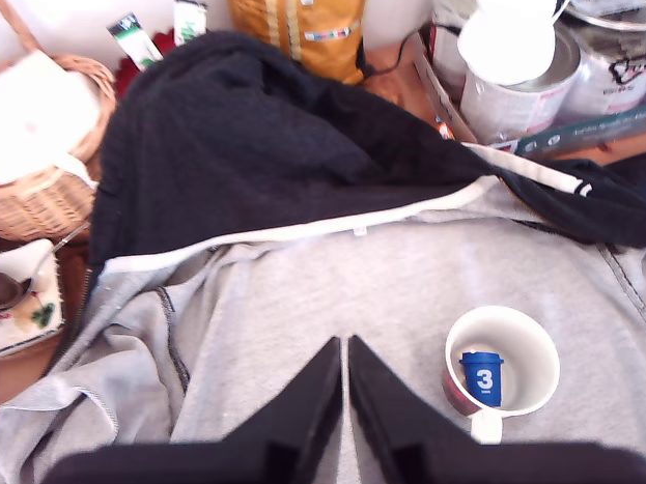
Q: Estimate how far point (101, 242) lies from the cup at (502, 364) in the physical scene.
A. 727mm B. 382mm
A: B
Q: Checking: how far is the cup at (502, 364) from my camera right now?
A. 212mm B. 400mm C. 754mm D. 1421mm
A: B
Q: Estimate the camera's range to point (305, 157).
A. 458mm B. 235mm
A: A
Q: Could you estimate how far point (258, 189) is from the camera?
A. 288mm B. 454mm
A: B
